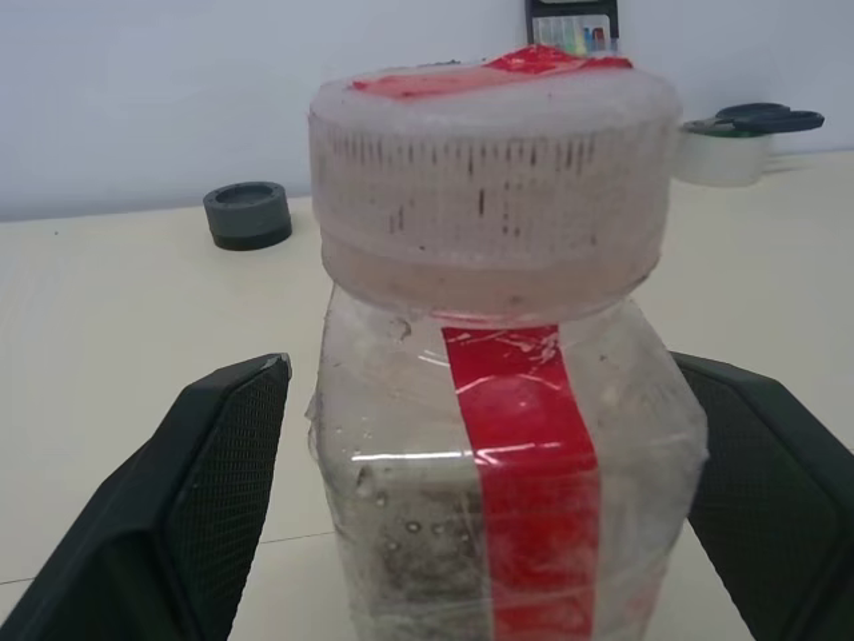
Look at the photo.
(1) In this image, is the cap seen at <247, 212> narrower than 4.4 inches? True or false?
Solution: true
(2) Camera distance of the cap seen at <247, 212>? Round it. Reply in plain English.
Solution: 16 inches, roughly.
